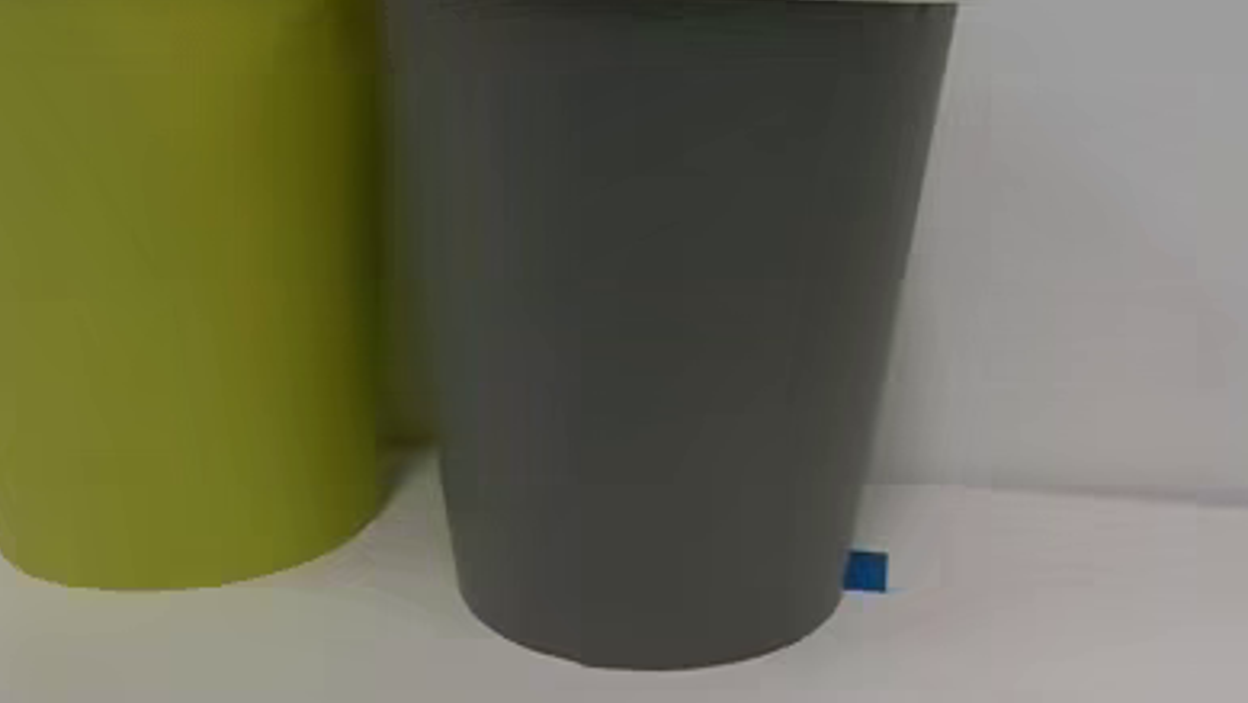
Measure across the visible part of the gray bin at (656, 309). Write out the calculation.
Real size ≈ 16.0 cm
Opposite edges: (424, 317), (885, 340)
Size in pixels = sqrt((885 - 424)^2 + (340 - 317)^2) = 462 px
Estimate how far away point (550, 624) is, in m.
0.452
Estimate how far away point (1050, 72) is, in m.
0.553
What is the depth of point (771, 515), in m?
0.439
